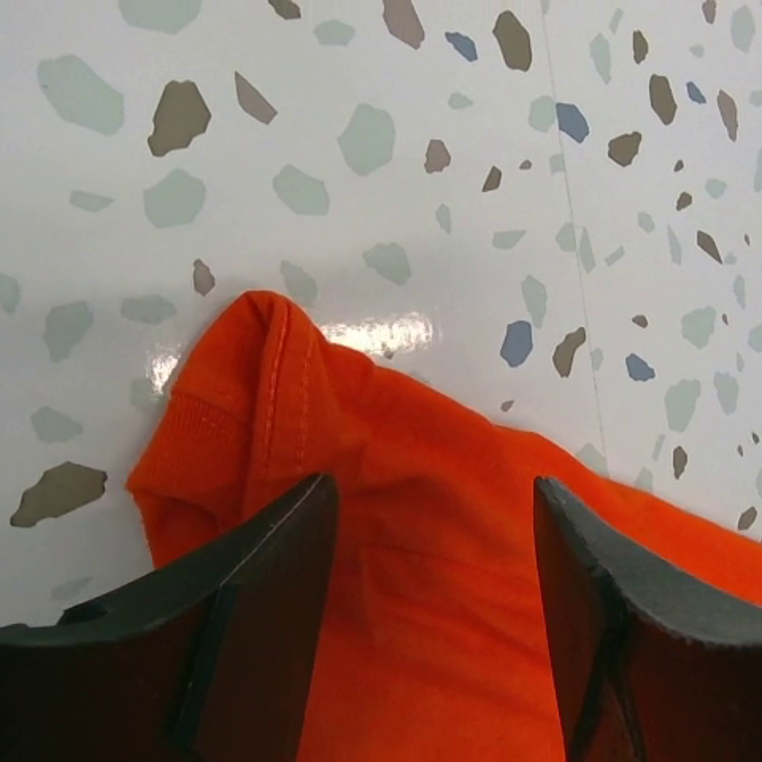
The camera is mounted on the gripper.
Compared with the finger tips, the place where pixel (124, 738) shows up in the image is lower.
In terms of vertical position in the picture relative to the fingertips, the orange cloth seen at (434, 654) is further down.
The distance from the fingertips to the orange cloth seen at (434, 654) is 6 centimetres.
